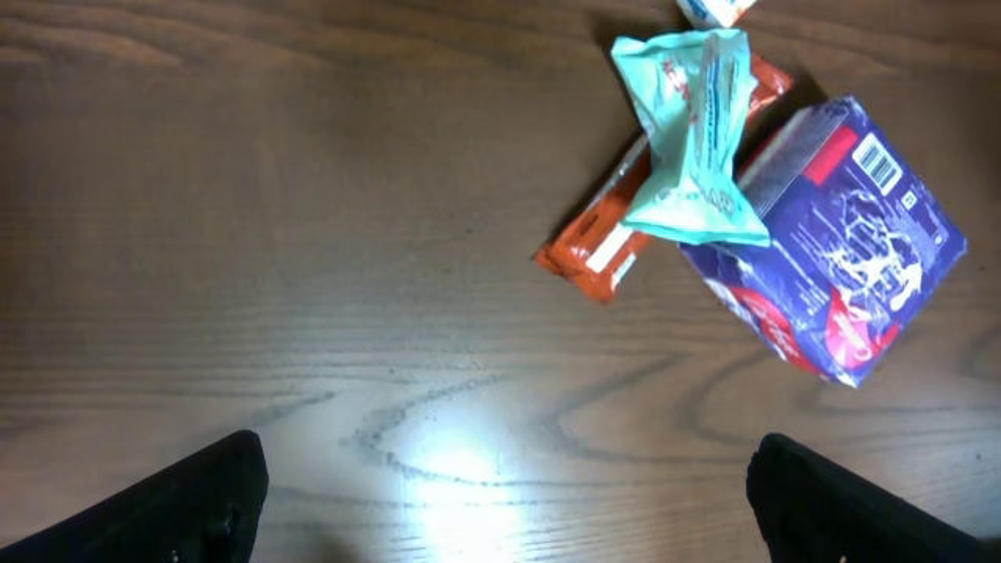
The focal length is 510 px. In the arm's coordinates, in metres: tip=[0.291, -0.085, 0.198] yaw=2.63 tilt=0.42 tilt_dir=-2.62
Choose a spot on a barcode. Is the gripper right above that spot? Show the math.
Barcode: at (881, 161)
Where the gripper would land: (424, 305)
Gap right in the image ≈ 0.250 m
Gap up in the image ≈ 0.084 m
Image right, in the arm's axes = (cos(yaw), sin(yaw)) = (cos(2.63), sin(2.63)) = (-0.872, 0.490)
Image up, in the arm's axes = (-sin(yaw), cos(yaw)) = (-0.490, -0.872)
Move = gap right · image right + gap up · image up = 0.250 · (-0.872, 0.490) + 0.084 · (-0.490, -0.872) = (-0.259, 0.049) m
Goal = tip + move = (0.291, -0.085) + (-0.259, 0.049) = (0.032, -0.036) m
Distance to move = √((-0.259)² + 0.049²) = 0.264 m
Lined up (within 0.02 m)? 0.264 ≥ 0.02, so no
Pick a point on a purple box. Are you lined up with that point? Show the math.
Purple box: at (839, 257)
Where the gripper would land: (424, 305)
Gap right in the image ≈ 0.225 m
Gap up in the image ≈ 0.031 m
Image right, in the arm's axes = (cos(yaw), sin(yaw)) = (cos(2.63), sin(2.63)) = (-0.872, 0.490)
Image up, in the arm's axes = (-sin(yaw), cos(yaw)) = (-0.490, -0.872)
Move = gap right · image right + gap up · image up = 0.225 · (-0.872, 0.490) + 0.031 · (-0.490, -0.872) = (-0.211, 0.083) m
Goal = tip + move = (0.291, -0.085) + (-0.211, 0.083) = (0.080, -0.002) m
Distance to move = √((-0.211)² + 0.083²) = 0.227 m
Lined up (within 0.02 m)? 0.227 ≥ 0.02, so no
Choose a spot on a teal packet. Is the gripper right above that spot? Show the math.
Teal packet: at (698, 133)
Where the gripper would land: (424, 305)
Gap right in the image ≈ 0.132 m
Gap up in the image ≈ 0.092 m
Image right, in the arm's axes = (cos(yaw), sin(yaw)) = (cos(2.63), sin(2.63)) = (-0.872, 0.490)
Image up, in the arm's axes = (-sin(yaw), cos(yaw)) = (-0.490, -0.872)
Move = gap right · image right + gap up · image up = 0.132 · (-0.872, 0.490) + 0.092 · (-0.490, -0.872) = (-0.160, -0.016) m
Goal = tip + move = (0.291, -0.085) + (-0.160, -0.016) = (0.131, -0.101) m
Distance to move = √((-0.160)² + (-0.016)²) = 0.161 m
Lined up (within 0.02 m)? 0.161 ≥ 0.02, so no
